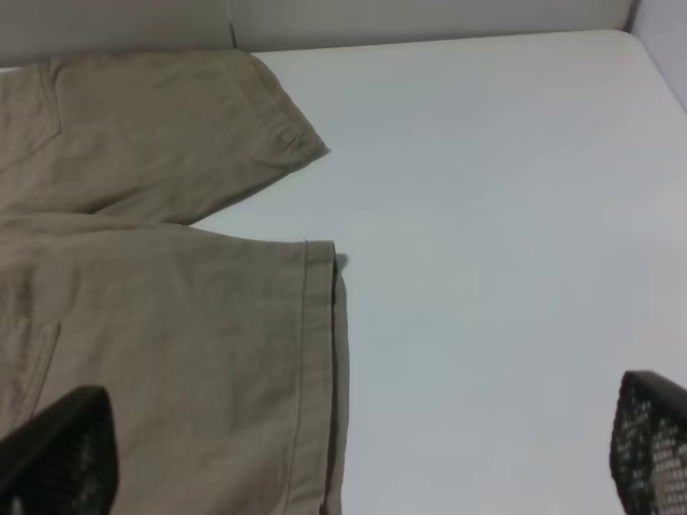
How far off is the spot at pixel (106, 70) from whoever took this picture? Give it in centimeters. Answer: 61.0 centimeters
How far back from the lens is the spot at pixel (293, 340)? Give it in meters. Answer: 0.438 meters
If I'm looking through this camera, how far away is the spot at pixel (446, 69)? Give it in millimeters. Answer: 634 millimeters
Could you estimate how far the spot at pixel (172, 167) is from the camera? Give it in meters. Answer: 0.529 meters
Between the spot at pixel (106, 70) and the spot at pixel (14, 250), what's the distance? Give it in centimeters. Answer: 22.5 centimeters
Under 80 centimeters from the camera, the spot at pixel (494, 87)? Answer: Yes
